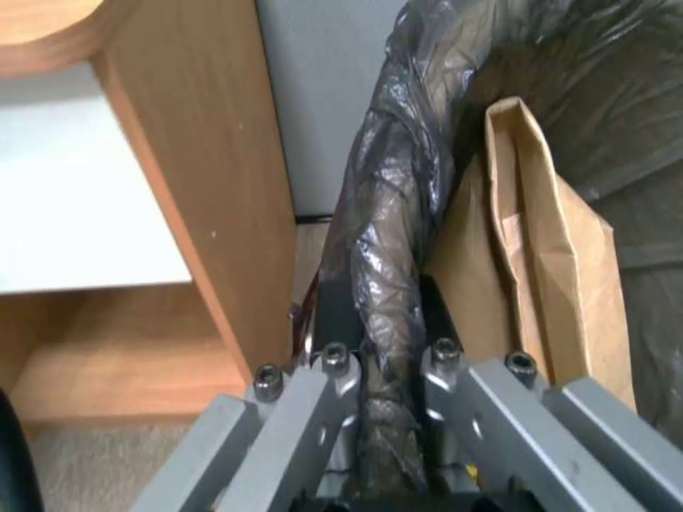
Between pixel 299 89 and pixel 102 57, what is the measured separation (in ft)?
1.181

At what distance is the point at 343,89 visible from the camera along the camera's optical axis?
52.7 centimetres

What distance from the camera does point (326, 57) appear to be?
499 mm

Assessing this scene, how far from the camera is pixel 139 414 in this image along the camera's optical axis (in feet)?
1.550

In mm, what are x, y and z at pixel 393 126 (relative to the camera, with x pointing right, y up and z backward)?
(20, 36, -130)

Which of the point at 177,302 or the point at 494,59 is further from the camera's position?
the point at 177,302

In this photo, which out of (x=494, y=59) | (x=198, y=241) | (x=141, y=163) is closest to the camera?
(x=494, y=59)

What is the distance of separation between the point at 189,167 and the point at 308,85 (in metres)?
0.290

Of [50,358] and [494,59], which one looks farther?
[50,358]

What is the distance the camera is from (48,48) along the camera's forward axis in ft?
0.559

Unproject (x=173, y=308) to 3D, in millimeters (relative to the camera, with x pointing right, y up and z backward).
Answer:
(-262, -63, -552)

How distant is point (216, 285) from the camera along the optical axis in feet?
1.050

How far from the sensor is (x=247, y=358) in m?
0.384

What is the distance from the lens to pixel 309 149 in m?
0.597

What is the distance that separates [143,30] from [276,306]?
1.112 feet

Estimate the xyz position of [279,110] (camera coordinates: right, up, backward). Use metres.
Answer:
(-0.095, 0.172, -0.555)

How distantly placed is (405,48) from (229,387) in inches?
17.19

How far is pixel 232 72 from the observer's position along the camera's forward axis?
15.12 inches

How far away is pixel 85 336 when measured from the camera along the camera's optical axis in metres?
0.536

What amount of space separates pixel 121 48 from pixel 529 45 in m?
0.220

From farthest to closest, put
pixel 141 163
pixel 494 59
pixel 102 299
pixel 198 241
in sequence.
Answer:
pixel 102 299 > pixel 198 241 > pixel 141 163 > pixel 494 59

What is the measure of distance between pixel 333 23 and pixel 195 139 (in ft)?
0.863

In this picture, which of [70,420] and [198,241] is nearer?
[198,241]
